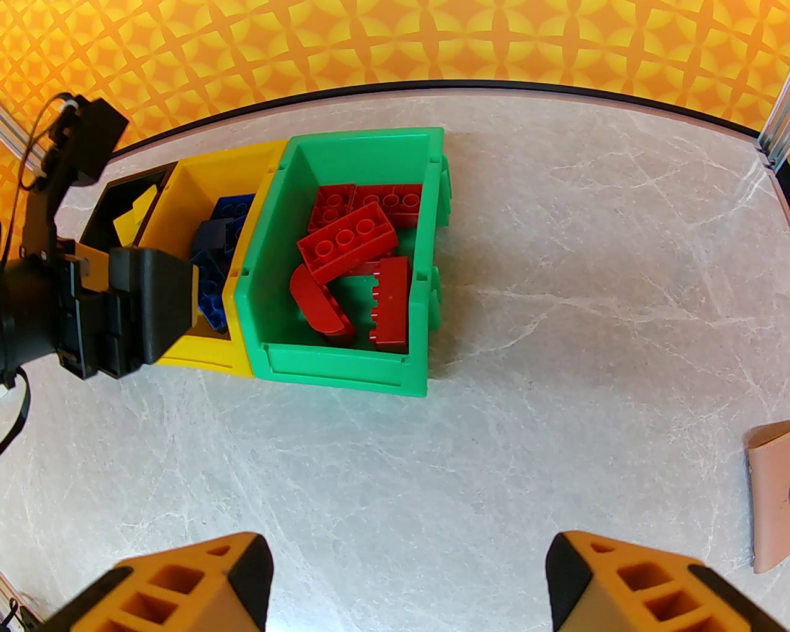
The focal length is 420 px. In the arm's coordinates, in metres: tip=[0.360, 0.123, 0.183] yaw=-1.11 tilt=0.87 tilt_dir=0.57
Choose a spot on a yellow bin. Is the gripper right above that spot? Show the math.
Yellow bin: pixel (199, 181)
Spot straight below the gripper: (439, 514)
Error right in the image ≈ -0.199 m
Error up in the image ≈ 0.269 m
Image right, in the arm's axes = (cos(yaw), sin(yaw)) = (cos(-1.11), sin(-1.11)) = (0.445, -0.896)
Image up, in the arm's axes = (-sin(yaw), cos(yaw)) = (0.896, 0.445)
Move = error right * image right + error up * image up = -0.199 * (0.445, -0.896) + 0.269 * (0.896, 0.445) = (0.152, 0.298) m
New position = tip + move = (0.360, 0.123) + (0.152, 0.298) = (0.512, 0.421) m
Distance to move = sqrt(0.152^2 + 0.298^2) = 0.335 m
Lined up (within 0.02 m)? 0.335 >= 0.02, so no
